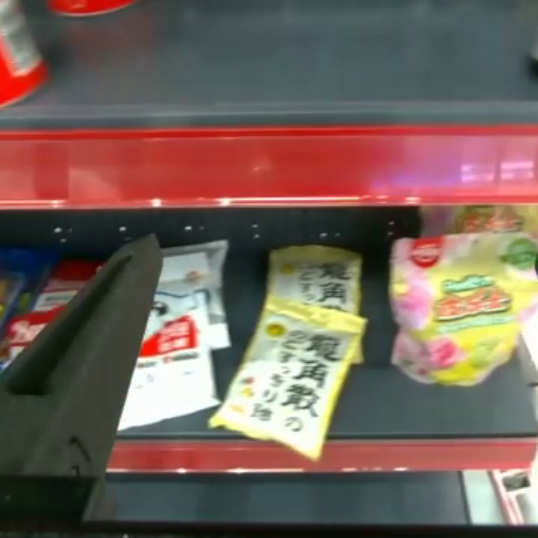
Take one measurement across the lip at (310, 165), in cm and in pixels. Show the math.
Physical size: about 3.8 cm
Endpoints: (310, 129), (311, 203)
Size in the image = sqrt((311 - 310)^2 + (203 - 129)^2) = 74 px
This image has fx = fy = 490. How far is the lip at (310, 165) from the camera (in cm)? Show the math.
Distance = focal length * physical size / size in the image = 490 * 3.8 / 74 = 25.2 cm
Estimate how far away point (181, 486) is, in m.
0.905
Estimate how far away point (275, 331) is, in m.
0.631
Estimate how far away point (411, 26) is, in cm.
31.3
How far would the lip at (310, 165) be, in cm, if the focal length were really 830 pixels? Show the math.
Distance = focal length * physical size / size in the image = 830 * 3.8 / 74 = 42.6 cm
